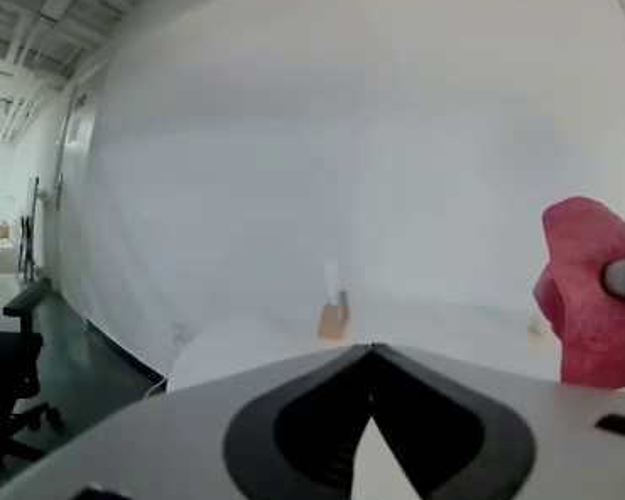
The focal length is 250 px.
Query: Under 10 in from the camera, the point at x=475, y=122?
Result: No
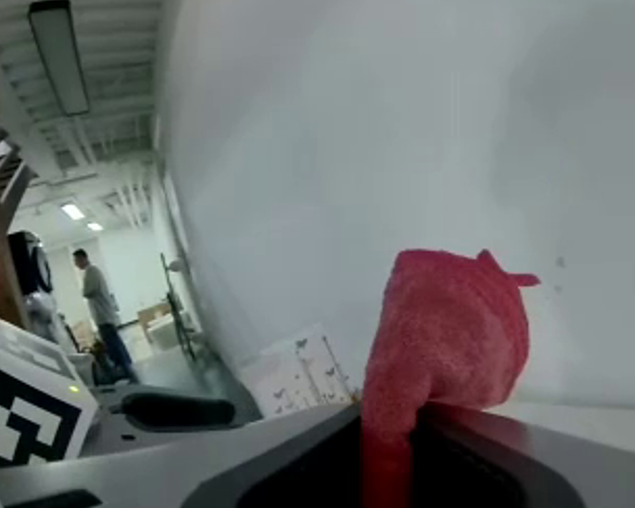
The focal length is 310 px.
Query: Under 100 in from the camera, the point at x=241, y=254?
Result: Yes
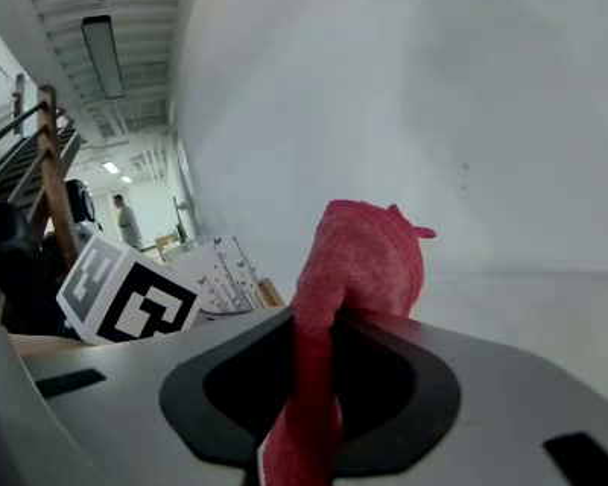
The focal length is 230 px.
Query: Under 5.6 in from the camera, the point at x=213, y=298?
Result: No
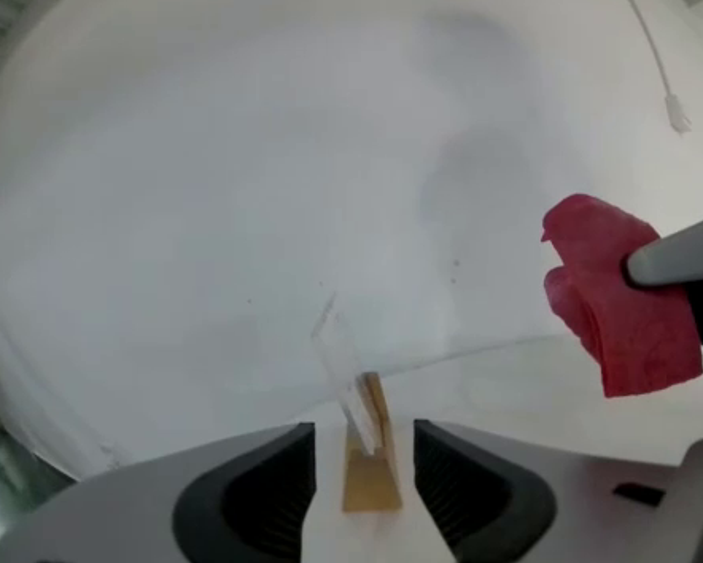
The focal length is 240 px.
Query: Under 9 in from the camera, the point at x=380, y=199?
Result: No
